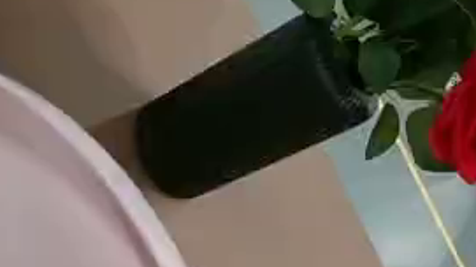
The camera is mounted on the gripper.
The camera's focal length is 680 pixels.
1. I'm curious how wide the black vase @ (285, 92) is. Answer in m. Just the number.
0.090
